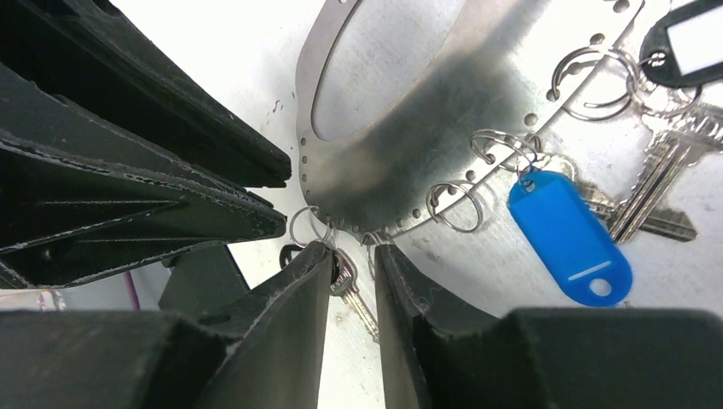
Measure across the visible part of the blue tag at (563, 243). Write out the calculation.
True span ≈ 2.1 cm
Edges: (541, 259), (598, 220)
Span in pixels = sqrt((598 - 541)^2 + (259 - 220)^2) = 69 px
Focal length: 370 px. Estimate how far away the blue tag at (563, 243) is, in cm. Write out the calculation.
Distance from the camera = focal length * true span / span in pixels = 370 * 2.1 / 69 = 11.3 cm
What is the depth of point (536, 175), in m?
0.126
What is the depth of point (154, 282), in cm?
35.5
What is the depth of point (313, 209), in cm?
19.8
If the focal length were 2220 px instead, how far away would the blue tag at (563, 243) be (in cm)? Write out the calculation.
Distance from the camera = focal length * true span / span in pixels = 2220 * 2.1 / 69 = 67.6 cm
